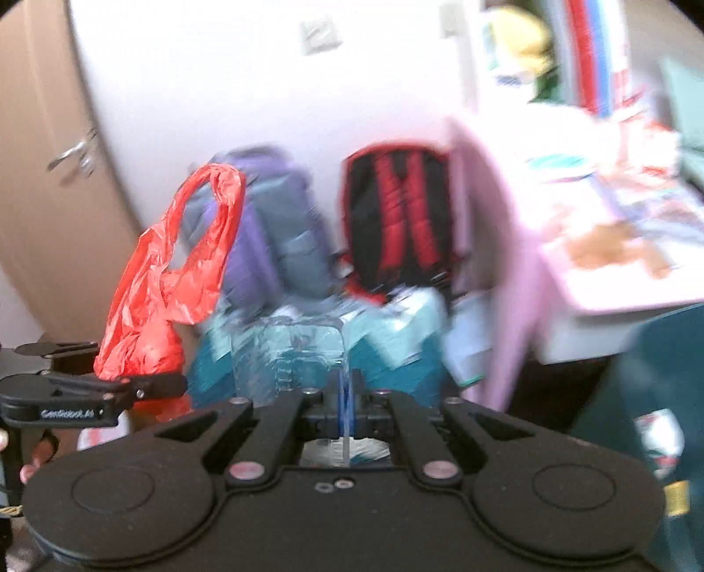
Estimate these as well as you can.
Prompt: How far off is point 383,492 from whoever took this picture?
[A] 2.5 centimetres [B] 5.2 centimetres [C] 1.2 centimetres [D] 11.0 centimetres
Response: B

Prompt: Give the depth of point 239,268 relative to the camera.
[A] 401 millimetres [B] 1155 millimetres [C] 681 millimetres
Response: C

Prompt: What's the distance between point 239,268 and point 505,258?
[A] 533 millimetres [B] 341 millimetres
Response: A

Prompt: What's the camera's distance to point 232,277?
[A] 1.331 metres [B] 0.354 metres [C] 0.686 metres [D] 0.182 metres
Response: C

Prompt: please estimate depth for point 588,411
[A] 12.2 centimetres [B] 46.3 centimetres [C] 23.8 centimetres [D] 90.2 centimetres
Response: C

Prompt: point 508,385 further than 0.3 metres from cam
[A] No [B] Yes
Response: B

